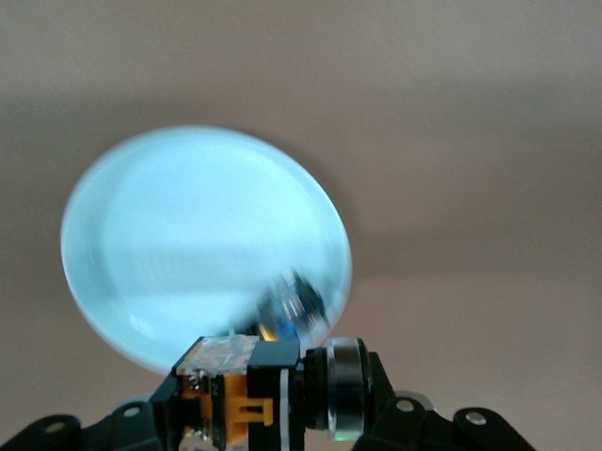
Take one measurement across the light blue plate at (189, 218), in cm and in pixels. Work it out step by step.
True size ~ 17.9 cm
Edge pixels: (67, 277), (332, 204)
Apparent size = sqrt((332 - 67)**2 + (277 - 204)**2) = 275 px
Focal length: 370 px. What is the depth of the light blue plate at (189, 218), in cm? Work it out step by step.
Depth = focal length * true size / apparent size = 370 * 17.9 / 275 = 24.1 cm
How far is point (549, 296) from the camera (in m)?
0.294
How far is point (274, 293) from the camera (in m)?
0.261
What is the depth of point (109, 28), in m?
0.198
